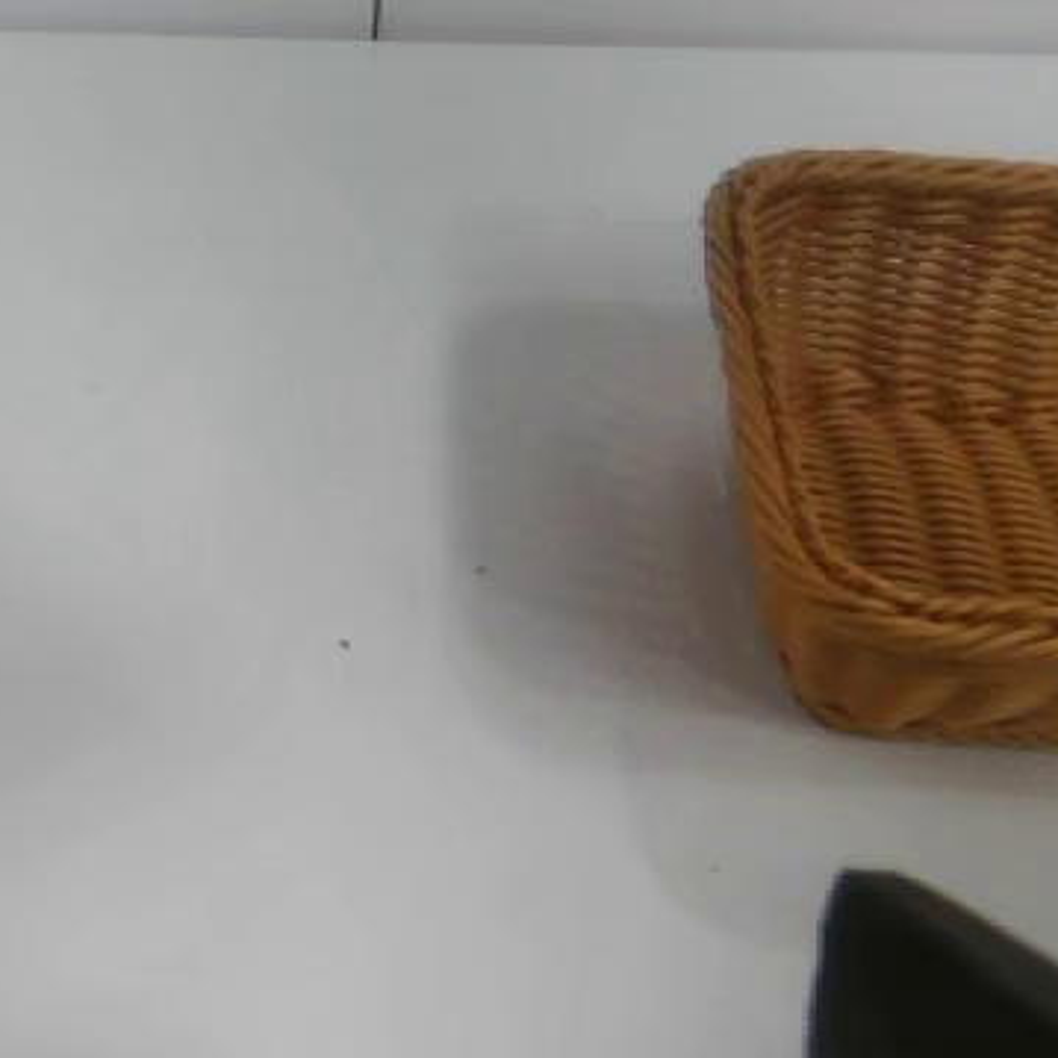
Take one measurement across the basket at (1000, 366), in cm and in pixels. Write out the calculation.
Real span ≈ 17.8 cm
Opposite edges: (990, 163), (990, 741)
Span in pixels = 741 − 163 = 578 px
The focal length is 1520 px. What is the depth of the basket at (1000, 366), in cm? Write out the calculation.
Distance = focal length × real span / span in pixels = 1520 × 17.8 / 578 = 46.8 cm
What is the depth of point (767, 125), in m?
0.63
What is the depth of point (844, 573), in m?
0.37
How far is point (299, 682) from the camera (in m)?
0.45
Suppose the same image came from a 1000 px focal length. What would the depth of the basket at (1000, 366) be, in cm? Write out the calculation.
Distance = focal length × real span / span in pixels = 1000 × 17.8 / 578 = 30.8 cm
